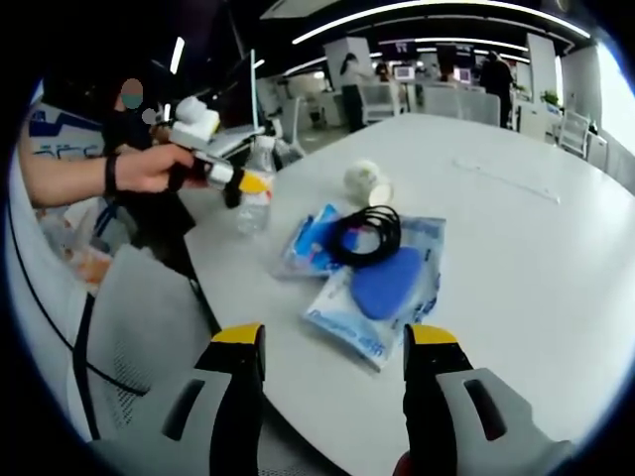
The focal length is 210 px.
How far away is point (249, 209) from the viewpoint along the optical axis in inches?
13.59

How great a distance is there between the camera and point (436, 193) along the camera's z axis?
0.36m

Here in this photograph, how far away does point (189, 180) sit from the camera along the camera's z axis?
0.28 metres

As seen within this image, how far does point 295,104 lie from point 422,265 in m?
1.50

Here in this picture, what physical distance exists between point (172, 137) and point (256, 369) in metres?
0.32

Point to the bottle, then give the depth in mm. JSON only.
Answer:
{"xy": [256, 198], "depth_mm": 333}

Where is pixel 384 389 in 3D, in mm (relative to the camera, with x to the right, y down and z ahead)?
(53, 149, 152)

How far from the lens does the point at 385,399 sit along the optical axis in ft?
0.47

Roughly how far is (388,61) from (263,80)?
2.97 m

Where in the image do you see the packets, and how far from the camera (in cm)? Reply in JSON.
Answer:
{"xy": [345, 313], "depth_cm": 22.1}

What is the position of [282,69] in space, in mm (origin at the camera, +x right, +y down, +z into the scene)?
(-1078, -3816, 3767)

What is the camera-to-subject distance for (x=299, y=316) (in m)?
0.24

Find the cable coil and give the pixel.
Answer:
(367, 234)

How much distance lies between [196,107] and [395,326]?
1.231 ft

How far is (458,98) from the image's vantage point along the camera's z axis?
2.493ft

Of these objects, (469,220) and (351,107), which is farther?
(351,107)

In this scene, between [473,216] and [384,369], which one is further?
[473,216]

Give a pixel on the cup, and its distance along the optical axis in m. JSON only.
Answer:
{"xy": [366, 182], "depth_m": 0.347}

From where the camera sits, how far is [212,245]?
401 millimetres

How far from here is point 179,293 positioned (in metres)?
0.26

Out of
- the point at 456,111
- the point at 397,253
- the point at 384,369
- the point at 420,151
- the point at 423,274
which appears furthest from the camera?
the point at 456,111
